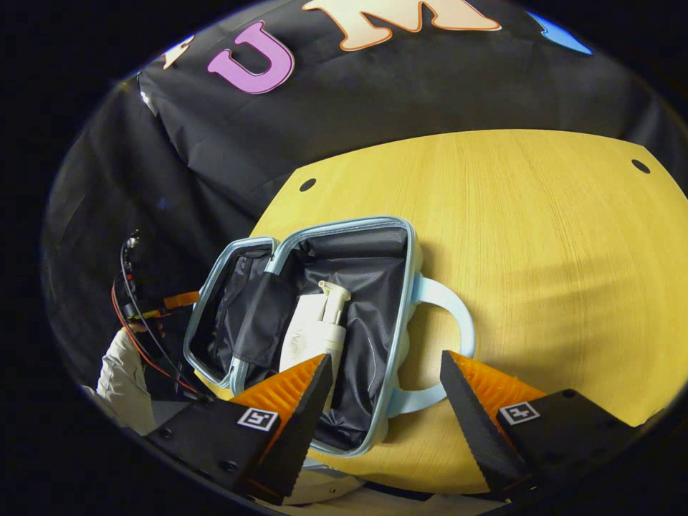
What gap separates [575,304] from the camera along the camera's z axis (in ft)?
0.515

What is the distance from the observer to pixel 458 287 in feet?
0.847

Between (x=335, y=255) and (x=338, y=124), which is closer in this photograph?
(x=335, y=255)

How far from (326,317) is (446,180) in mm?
354

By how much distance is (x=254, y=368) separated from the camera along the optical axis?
293 mm

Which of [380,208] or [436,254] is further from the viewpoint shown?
[380,208]

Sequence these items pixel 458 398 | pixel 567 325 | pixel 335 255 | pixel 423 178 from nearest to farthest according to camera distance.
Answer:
pixel 458 398
pixel 567 325
pixel 335 255
pixel 423 178

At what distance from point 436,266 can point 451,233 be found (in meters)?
0.066

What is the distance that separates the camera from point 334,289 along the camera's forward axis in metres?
0.314

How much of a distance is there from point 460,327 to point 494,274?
121 mm

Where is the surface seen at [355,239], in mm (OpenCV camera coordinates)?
(15, -30, 324)

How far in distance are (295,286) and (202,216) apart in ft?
2.397

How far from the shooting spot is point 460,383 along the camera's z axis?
91mm

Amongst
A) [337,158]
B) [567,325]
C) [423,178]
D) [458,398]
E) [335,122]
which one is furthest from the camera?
[337,158]

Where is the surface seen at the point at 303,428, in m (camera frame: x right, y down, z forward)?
(-0.023, 0.086, 0.075)

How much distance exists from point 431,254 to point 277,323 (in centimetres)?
25.8

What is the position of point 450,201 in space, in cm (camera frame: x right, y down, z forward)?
(17.9, -11.2, 35.1)

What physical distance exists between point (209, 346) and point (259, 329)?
26.5 cm

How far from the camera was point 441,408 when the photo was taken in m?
0.181

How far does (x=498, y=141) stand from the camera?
386mm

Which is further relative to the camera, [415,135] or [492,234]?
[415,135]

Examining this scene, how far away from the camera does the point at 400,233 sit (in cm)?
27.7

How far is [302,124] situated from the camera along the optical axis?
0.596 m
